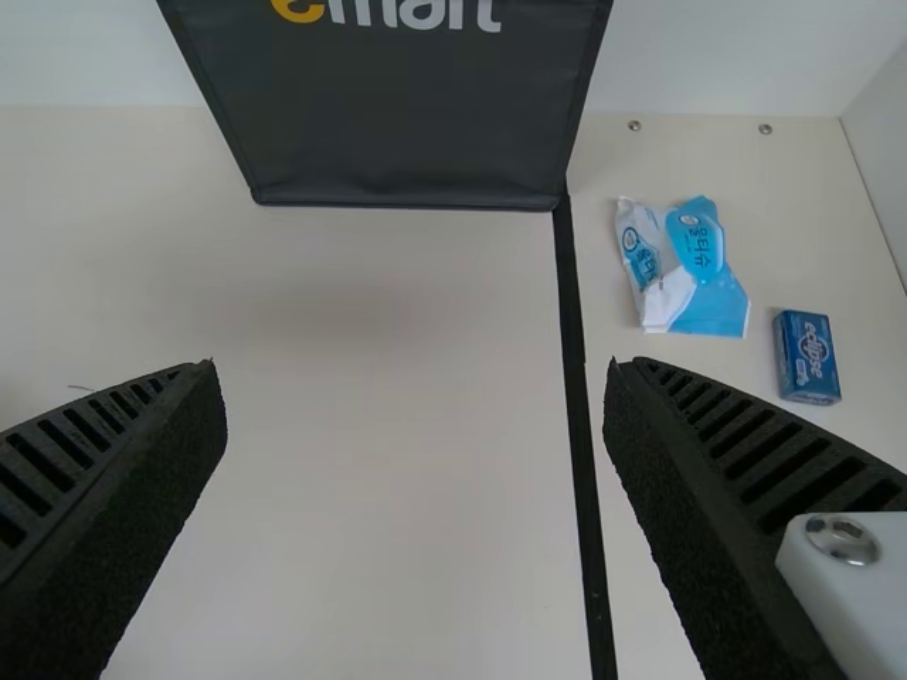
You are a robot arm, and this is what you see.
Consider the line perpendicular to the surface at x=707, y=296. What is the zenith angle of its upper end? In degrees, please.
48 deg
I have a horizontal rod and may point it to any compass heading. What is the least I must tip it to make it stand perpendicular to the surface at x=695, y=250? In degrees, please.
79 deg
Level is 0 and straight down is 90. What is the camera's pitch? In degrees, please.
65 deg
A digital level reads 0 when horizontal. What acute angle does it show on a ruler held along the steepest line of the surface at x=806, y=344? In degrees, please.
1 deg
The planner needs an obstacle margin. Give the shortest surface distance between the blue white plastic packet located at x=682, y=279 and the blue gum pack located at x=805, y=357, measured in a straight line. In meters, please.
0.039 meters
